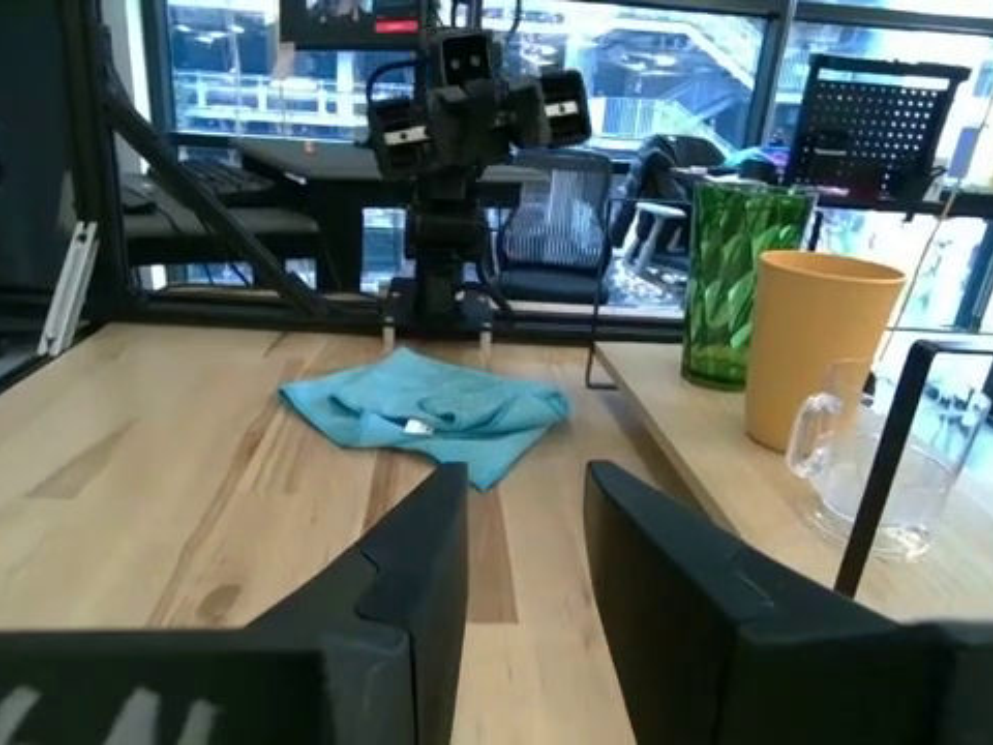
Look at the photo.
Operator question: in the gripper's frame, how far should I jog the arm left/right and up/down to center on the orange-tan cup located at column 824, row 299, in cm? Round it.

20cm to the right, then 4cm down.

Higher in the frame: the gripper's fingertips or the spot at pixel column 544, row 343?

The spot at pixel column 544, row 343.

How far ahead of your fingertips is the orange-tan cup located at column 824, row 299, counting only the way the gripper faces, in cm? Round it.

About 30cm.

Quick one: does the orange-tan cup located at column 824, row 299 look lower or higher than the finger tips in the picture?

Higher.

